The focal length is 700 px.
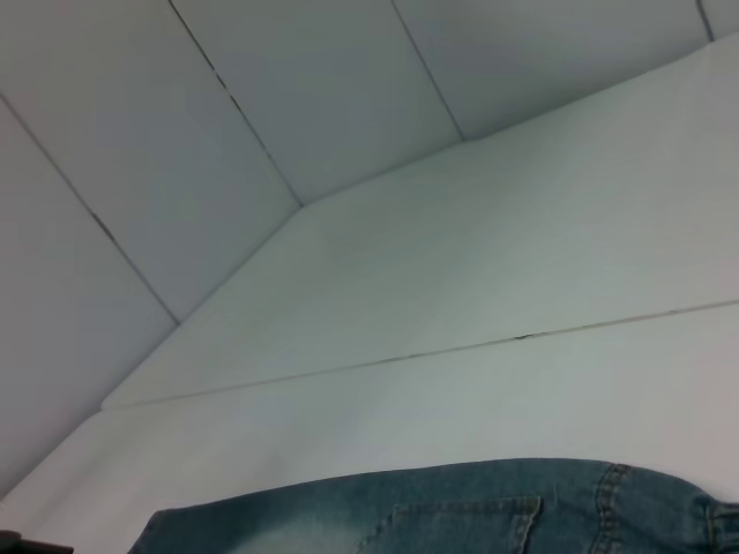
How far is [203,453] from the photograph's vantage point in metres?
0.700

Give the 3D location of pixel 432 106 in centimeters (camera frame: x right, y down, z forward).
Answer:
(9.2, -27.8, 112.8)

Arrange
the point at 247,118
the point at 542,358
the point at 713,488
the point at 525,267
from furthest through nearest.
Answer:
the point at 247,118 → the point at 525,267 → the point at 542,358 → the point at 713,488

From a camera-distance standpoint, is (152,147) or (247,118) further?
(247,118)

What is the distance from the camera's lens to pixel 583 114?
0.953 m

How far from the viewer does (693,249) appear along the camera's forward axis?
54.1 cm

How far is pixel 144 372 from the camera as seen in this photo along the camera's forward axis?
103.8 cm

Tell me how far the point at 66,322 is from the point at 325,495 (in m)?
0.645

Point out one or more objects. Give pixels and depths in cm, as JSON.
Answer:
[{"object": "shorts", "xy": [462, 508], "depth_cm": 42.6}, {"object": "grey wall", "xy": [174, 115], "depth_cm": 117.8}]

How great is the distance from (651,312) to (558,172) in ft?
1.188

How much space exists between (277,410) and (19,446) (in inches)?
18.36

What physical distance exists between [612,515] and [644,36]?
0.762m

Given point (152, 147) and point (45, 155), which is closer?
point (45, 155)

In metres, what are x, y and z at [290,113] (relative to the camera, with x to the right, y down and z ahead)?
(-0.152, -0.296, 1.252)

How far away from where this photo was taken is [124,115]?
1.108 m

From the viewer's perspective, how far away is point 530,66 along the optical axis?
3.343 feet

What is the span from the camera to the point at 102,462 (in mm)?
830

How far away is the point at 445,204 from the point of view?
3.123 feet
